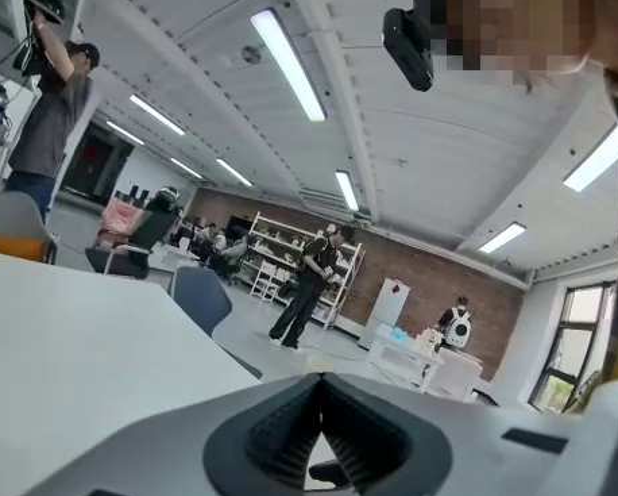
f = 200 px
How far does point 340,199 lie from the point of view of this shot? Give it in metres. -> ~4.592 metres
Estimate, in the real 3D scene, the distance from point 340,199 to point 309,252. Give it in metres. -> ~2.591 metres
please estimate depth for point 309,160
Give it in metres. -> ~3.656 metres
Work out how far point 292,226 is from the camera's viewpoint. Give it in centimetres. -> ~494.2 centimetres
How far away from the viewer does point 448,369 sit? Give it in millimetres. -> ~1385 millimetres
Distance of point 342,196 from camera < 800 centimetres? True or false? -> true
